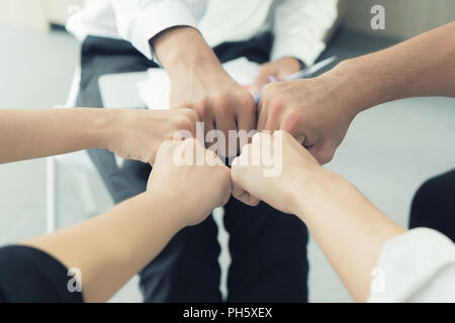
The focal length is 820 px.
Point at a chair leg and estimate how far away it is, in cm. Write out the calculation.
Pixel: (52, 194)
Edges: (52, 157), (52, 231)
Apparent size = 231 - 157 = 74 px
True size ≈ 18.0 cm
Distance = focal length * true size / apparent size = 820 * 18.0 / 74 = 199.5 cm
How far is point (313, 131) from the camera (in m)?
1.446
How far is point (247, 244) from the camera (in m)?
1.675
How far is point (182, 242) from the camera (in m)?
1.575
